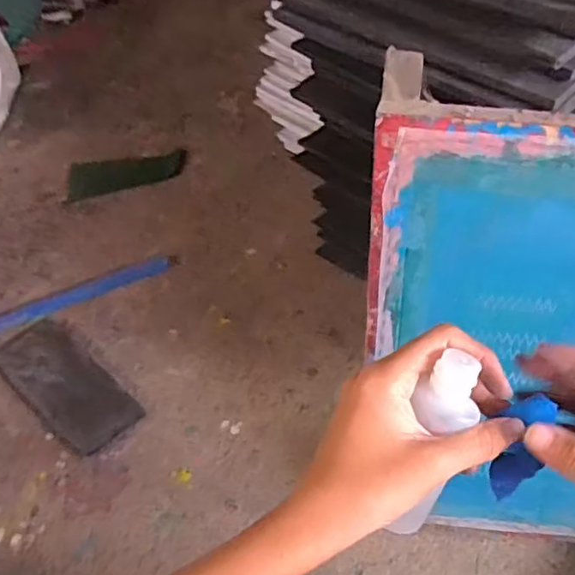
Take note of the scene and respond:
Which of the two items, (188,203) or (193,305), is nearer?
(193,305)

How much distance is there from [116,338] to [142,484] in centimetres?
24.5

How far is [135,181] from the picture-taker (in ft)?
3.936

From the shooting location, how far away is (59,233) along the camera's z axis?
112.2cm

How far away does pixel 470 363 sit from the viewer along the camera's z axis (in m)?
0.265

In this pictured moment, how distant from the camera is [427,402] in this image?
267 millimetres

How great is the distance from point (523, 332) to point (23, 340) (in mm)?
743

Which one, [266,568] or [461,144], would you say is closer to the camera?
[266,568]

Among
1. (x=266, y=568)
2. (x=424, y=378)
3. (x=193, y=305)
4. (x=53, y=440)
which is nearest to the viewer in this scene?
(x=266, y=568)

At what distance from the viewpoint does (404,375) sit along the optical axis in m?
0.268

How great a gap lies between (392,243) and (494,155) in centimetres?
10.6

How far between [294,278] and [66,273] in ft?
1.222

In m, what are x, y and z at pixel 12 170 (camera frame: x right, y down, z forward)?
(-0.477, -0.190, 1.229)

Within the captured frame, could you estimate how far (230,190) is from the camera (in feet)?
3.792

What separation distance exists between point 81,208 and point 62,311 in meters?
0.235

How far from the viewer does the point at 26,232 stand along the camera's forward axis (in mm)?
1122

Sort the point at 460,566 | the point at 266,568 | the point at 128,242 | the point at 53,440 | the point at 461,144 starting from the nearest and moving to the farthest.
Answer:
the point at 266,568 < the point at 461,144 < the point at 460,566 < the point at 53,440 < the point at 128,242

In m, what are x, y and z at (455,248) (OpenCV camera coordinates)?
(0.144, -0.031, 0.509)

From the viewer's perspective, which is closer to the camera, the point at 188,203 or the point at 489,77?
the point at 489,77

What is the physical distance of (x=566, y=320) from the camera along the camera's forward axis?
51.3 cm

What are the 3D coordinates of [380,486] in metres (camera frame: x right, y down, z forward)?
(0.041, 0.086, 0.247)

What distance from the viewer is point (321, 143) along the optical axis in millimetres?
821

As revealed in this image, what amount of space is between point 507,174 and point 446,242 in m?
0.071
